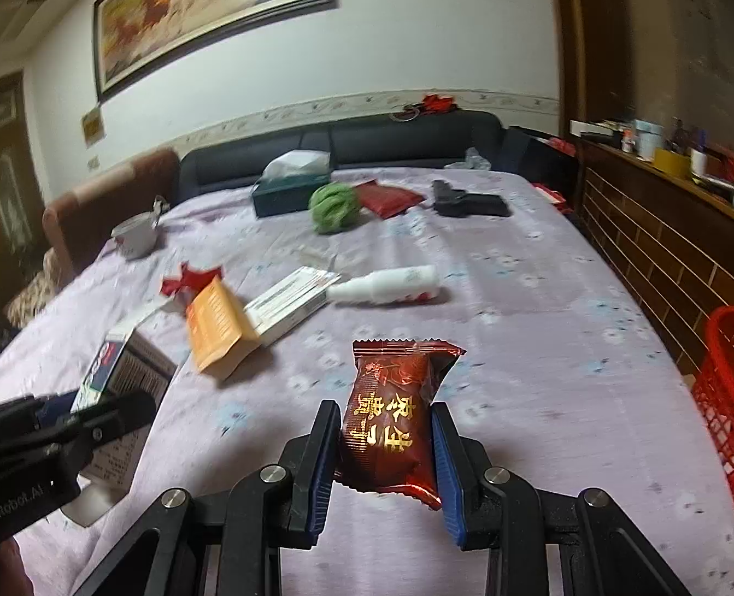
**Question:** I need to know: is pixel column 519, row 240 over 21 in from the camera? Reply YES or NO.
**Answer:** NO

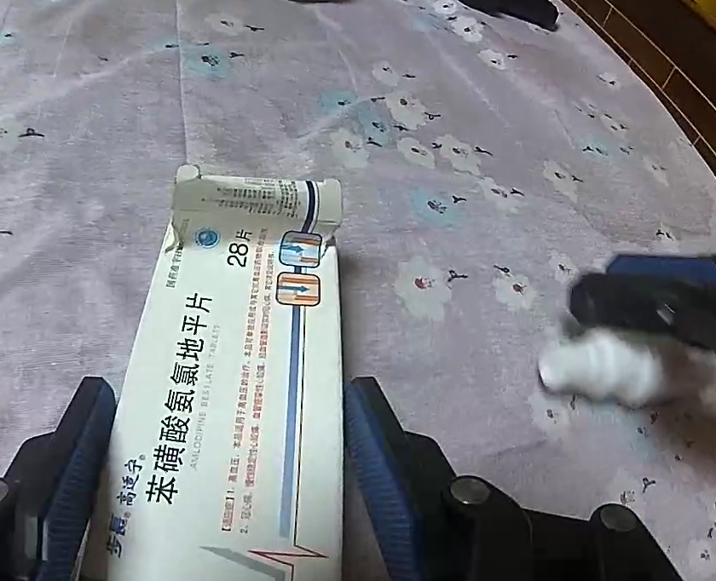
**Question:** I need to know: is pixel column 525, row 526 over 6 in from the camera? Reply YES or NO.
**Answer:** NO

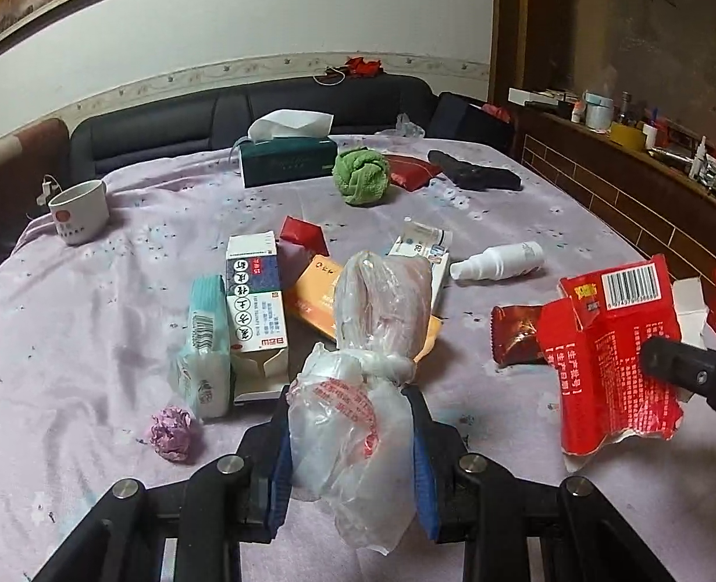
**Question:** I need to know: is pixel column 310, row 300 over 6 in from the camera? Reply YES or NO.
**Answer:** YES

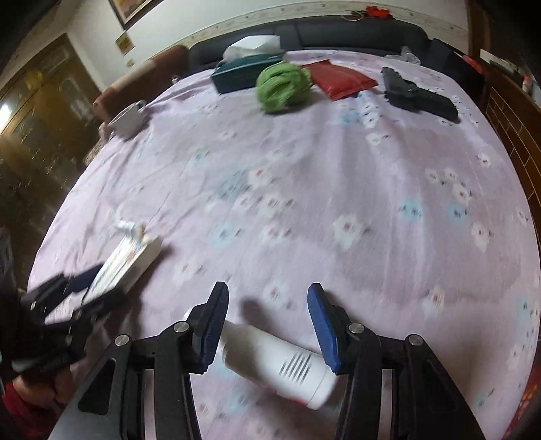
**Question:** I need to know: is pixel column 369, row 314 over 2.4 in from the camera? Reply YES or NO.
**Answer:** YES

